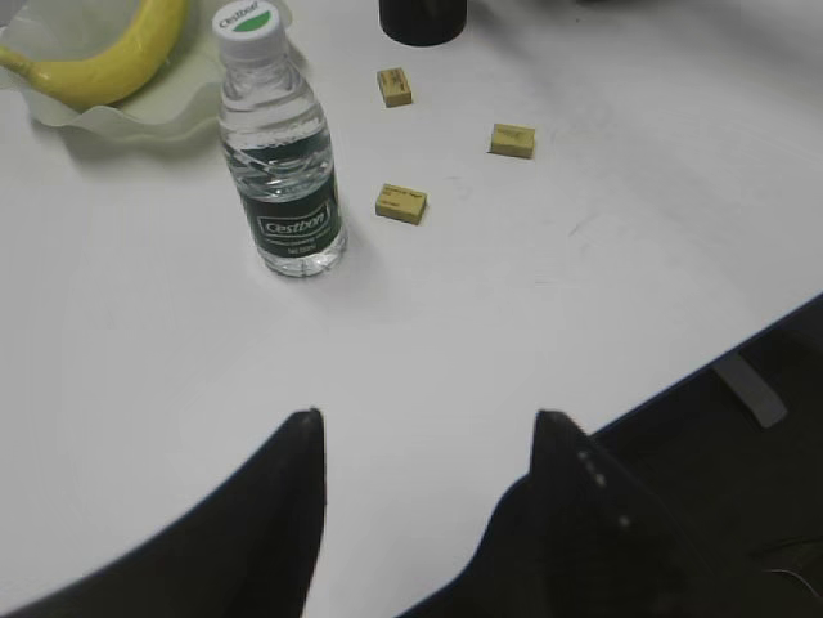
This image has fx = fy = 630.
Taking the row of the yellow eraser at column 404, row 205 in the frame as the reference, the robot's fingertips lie below it.
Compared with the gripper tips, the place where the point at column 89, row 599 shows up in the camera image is lower.
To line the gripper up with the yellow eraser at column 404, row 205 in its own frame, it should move 1.0 centimeters left and 2.9 centimeters down.
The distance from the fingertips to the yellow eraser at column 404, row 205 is 32.8 centimeters.
